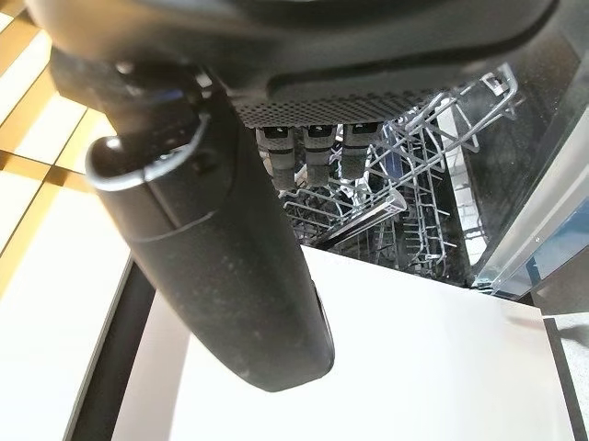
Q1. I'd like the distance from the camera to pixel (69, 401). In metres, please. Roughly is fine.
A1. Around 0.19 m.

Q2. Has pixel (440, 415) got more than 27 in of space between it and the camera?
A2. Nope

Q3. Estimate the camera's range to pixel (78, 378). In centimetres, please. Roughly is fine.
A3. Around 20 cm.

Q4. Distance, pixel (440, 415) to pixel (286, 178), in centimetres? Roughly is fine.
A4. Somewhere around 42 cm.

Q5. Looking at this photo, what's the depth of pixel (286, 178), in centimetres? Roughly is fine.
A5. It's 18 cm away.

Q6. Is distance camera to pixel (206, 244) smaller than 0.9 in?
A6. Nope

